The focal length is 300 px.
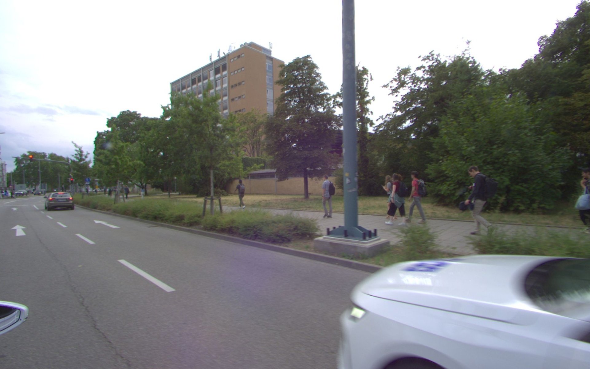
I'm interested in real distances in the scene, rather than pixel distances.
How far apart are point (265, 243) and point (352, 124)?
3.71 metres

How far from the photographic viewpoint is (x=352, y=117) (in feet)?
22.5

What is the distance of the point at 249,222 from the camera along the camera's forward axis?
29.3ft

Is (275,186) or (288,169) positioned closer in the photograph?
(288,169)

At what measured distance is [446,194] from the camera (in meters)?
14.1

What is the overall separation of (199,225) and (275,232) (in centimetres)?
500

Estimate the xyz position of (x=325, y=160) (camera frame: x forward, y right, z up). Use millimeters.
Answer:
(22562, 2251, 2110)

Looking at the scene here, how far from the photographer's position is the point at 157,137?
33014mm

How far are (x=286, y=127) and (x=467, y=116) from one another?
12446 millimetres

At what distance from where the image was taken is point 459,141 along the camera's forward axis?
12573 mm

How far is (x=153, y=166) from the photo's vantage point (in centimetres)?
3461

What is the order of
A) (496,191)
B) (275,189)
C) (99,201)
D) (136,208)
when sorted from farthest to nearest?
(275,189)
(99,201)
(136,208)
(496,191)

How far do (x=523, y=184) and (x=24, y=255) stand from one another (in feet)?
53.0

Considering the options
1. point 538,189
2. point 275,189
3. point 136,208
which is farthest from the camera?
point 275,189

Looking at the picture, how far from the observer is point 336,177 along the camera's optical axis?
110 ft

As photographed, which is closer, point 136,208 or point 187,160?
point 136,208

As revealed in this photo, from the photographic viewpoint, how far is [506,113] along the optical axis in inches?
467

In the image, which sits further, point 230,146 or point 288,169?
point 288,169

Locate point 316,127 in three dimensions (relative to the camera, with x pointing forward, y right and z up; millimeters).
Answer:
(22116, 1508, 4433)

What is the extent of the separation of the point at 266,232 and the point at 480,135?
10452 mm

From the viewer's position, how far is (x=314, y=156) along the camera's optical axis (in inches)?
1040

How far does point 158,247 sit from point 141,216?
8.36 m

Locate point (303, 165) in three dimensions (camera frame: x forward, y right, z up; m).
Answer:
(22.74, 0.58, 1.77)
